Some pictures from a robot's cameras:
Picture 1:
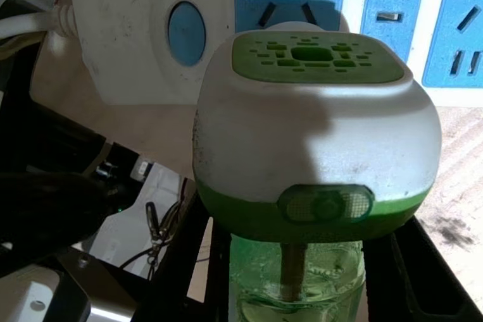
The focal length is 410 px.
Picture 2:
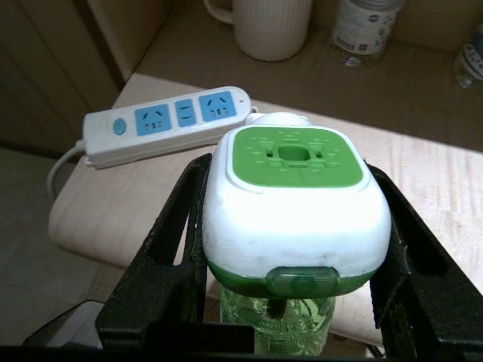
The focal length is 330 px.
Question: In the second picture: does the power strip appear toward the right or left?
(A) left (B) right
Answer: A

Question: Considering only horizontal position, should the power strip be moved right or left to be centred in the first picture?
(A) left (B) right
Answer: A

